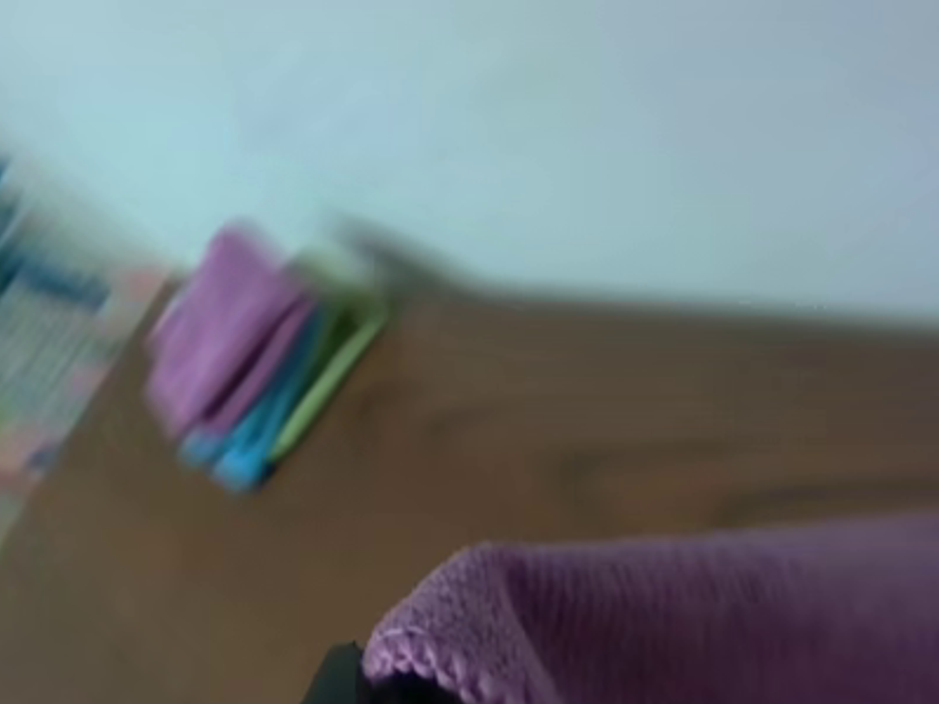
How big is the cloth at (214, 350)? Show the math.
Physical size ≈ 15.0 cm
Edge pixels: (165, 423), (276, 259)
Apparent size = √((276 − 165)² + (423 − 259)²) = 198 px
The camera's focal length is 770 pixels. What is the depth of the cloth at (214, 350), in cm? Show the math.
Depth = focal length × physical size / apparent size = 770 × 15.0 / 198 = 58.3 cm
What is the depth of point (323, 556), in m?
0.52
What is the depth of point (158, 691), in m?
0.57
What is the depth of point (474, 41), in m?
0.35
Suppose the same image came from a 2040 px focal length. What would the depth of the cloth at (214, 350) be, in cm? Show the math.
Depth = focal length × physical size / apparent size = 2040 × 15.0 / 198 = 154.5 cm
